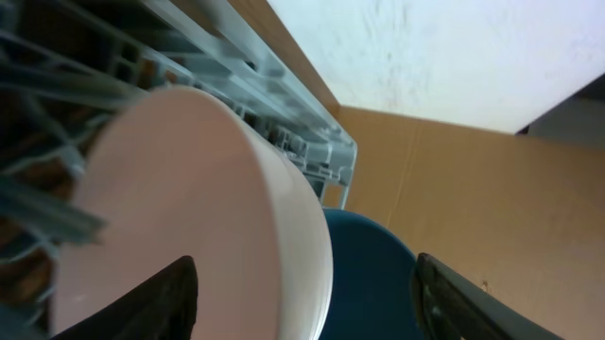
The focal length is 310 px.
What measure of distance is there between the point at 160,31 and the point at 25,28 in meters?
0.07

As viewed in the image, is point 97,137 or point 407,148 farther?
point 407,148

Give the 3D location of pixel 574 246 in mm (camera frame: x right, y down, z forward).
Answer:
(480, 137, 530)

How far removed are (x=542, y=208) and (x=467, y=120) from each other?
0.21 meters

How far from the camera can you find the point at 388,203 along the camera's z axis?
65.7cm

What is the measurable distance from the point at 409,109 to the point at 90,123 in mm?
563

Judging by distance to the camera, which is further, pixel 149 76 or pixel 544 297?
pixel 544 297

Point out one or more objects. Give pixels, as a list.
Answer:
- dark blue plate (378, 275)

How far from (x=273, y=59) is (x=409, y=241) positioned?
1.785 feet

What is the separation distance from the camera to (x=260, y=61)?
202 mm

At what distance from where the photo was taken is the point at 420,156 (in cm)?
64.5

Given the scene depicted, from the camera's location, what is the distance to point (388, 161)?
0.67 metres

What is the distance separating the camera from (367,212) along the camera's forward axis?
671mm

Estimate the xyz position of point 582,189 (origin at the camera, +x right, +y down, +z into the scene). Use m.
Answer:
(0.499, 0.037, 0.535)

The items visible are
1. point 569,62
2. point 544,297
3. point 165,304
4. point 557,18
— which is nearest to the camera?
point 165,304

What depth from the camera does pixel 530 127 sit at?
0.57 meters

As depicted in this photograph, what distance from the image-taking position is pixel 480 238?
1.918ft

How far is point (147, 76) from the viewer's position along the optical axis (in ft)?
0.70
